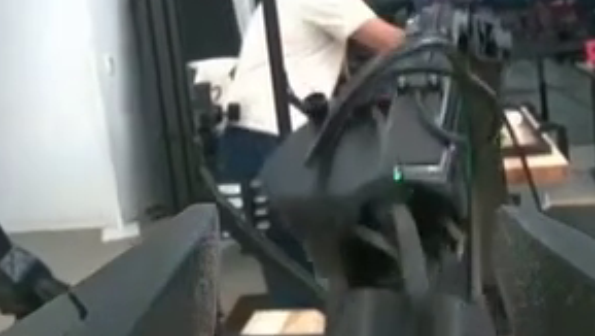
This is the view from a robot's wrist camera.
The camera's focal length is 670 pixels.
**Question:** Given the point at (124, 102) and the point at (161, 248), return the one closer to the camera.
**Answer:** the point at (161, 248)

**Question:** Tell me how far into the scene the point at (97, 1) sits, measured from the camera. (Unit: meters)
**Answer:** 3.99 meters

**Question:** How far is the point at (7, 161) from where the picture was taken, in meters?
**Answer:** 4.33 meters

**Question:** Could you tell me how far apart the point at (46, 114) and the point at (124, 102) really are, in meters?
**Answer:** 0.48 meters

**Question:** With the point at (359, 120) as zero, what's the depth of the point at (27, 168), in meters?
**Answer:** 3.94 meters

**Question:** Estimate the distance between the camera and the point at (46, 114). (Unit: meters)
**Answer:** 4.16 meters

**Question:** How far apart, point to point, are the point at (359, 120) and the point at (27, 168), in meters?
**Answer:** 4.31 meters

**Question:** Please compute the straight-line distance between the point at (97, 1) and the point at (7, 161). (Unit: meters)
**Answer:** 1.21 meters

